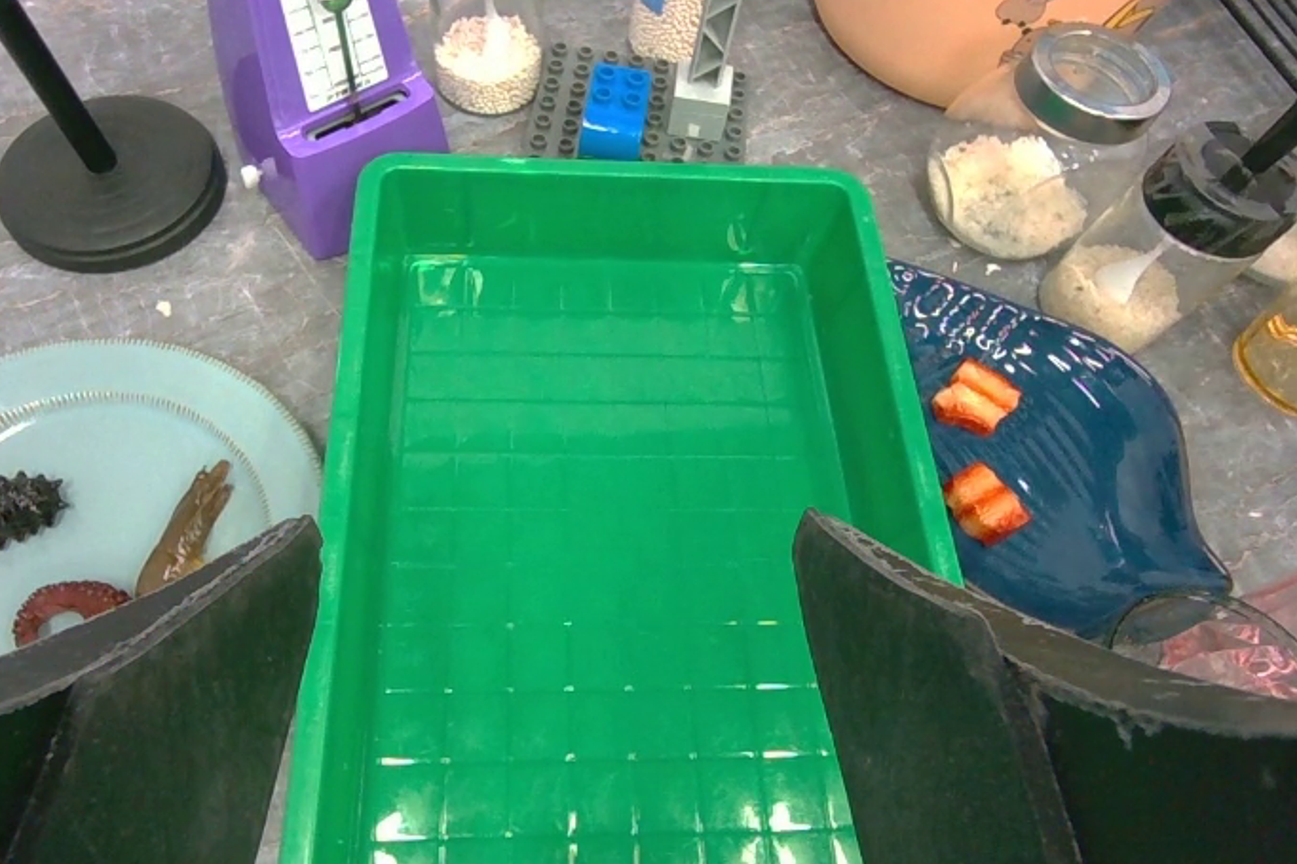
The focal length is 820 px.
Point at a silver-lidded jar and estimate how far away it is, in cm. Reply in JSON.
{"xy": [1039, 145], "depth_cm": 40.3}
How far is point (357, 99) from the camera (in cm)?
38.9
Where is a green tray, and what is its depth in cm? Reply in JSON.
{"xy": [625, 382], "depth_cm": 41.0}
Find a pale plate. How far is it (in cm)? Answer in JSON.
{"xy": [105, 413], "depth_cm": 37.5}
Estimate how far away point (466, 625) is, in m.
0.350
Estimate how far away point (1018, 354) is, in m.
0.411
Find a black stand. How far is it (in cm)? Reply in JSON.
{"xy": [111, 169], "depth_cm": 42.7}
